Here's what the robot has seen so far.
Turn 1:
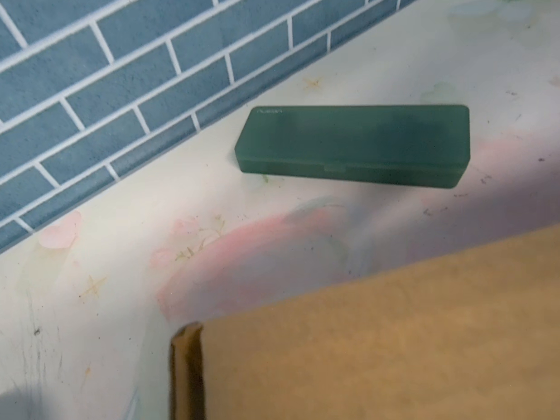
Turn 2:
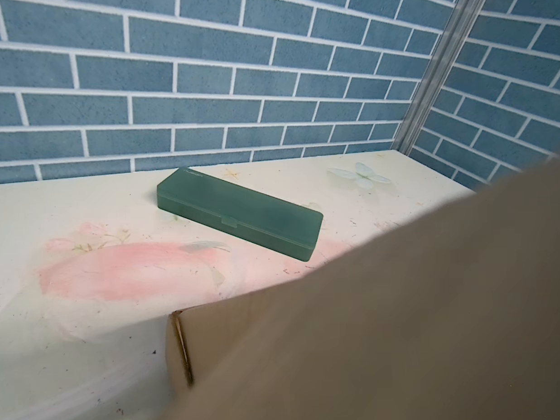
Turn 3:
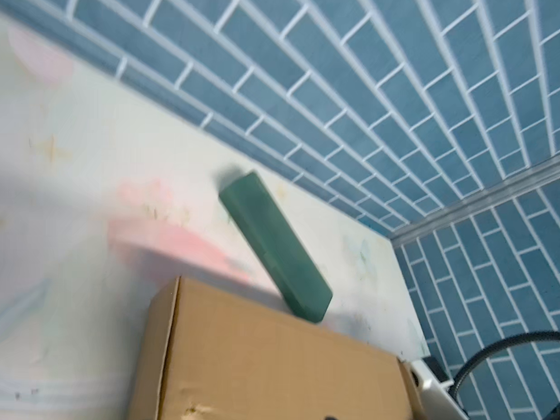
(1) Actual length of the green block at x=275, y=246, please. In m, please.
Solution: 0.199 m
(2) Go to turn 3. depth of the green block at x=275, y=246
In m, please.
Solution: 0.380 m
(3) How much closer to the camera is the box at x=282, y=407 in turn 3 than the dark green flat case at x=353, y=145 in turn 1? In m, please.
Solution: 0.050 m
